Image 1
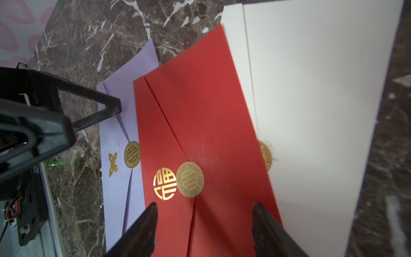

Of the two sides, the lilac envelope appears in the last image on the left.
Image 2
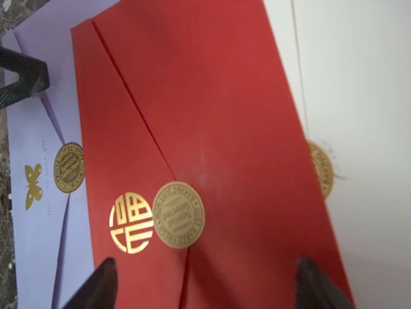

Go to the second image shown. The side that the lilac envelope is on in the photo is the left.
